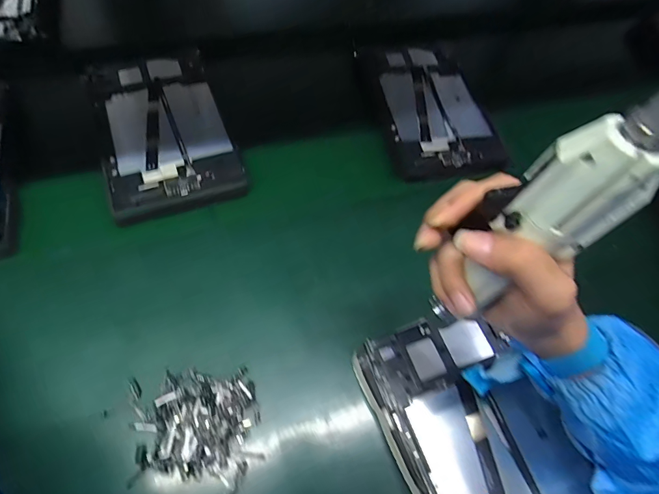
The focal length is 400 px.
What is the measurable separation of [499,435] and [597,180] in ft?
0.860

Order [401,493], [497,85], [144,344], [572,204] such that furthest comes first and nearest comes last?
[497,85], [144,344], [401,493], [572,204]

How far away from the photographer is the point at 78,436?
0.324 meters

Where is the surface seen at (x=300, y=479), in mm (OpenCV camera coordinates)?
(-25, 200, 342)

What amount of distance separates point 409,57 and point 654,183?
1.644 ft

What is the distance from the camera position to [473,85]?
1.455m

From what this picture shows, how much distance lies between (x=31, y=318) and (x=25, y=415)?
0.088 metres

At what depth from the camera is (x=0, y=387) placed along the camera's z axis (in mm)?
325

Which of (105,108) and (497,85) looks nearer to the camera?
(105,108)

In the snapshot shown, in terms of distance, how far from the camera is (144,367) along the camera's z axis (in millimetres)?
370

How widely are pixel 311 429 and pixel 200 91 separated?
1.432 ft

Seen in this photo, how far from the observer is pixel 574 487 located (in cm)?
34.4

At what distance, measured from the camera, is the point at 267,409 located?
1.185 feet

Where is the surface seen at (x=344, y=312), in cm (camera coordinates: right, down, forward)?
(1.5, 6.8, 41.2)

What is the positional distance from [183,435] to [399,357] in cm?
20.0

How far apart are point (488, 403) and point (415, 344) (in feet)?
0.258

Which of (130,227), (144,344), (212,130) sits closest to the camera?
(144,344)

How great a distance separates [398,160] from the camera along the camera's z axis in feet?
1.678

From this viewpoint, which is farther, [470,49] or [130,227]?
[470,49]

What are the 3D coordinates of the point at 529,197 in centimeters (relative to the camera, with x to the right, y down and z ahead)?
(9.8, -2.4, 20.1)

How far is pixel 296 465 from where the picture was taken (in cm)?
34.5

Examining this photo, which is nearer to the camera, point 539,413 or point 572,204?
point 572,204

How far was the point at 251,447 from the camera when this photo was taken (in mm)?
343
